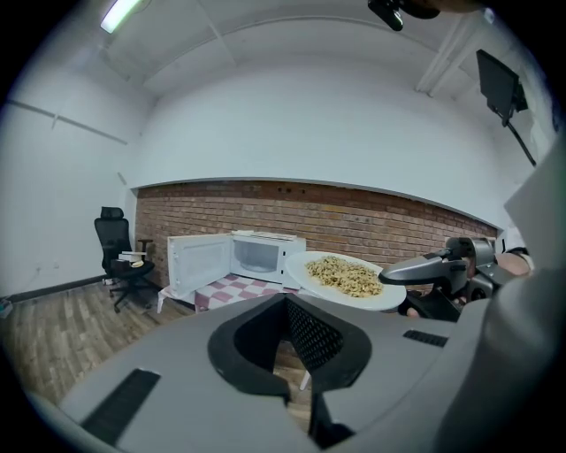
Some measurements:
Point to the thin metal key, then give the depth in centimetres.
Not in this picture.
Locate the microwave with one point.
(261, 255)
